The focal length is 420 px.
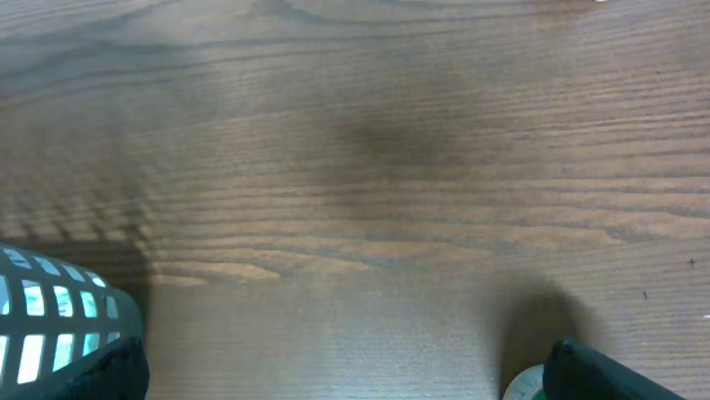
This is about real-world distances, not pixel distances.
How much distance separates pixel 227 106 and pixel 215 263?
0.14 m

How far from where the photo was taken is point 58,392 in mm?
69

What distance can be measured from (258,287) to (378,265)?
0.10 m

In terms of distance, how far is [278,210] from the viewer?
13.35 inches

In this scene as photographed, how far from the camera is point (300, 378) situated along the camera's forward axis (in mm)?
301

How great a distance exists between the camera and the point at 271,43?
0.38 m

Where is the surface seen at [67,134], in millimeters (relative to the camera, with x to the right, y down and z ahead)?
(-275, -62, 390)

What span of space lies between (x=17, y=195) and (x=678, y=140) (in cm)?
55.8

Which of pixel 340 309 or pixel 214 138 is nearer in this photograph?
pixel 340 309

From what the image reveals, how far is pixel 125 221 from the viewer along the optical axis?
0.36m

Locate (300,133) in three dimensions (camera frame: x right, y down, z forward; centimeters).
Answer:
(-4.6, -5.6, 35.5)

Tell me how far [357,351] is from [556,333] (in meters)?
0.14

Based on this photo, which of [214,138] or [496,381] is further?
[214,138]

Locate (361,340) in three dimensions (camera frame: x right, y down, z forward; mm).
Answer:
(4, 102, 303)

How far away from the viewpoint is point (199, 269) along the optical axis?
33.5cm

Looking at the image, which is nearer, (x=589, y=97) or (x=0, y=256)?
(x=0, y=256)

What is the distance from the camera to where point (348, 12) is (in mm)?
380

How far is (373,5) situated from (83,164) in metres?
0.30

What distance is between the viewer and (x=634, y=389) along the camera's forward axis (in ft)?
0.23

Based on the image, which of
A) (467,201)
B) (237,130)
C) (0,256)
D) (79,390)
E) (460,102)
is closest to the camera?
(79,390)

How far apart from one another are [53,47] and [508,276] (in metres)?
0.49

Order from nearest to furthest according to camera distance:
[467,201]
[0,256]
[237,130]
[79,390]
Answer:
[79,390] → [0,256] → [467,201] → [237,130]

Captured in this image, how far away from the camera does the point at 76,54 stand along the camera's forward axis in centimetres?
41.5
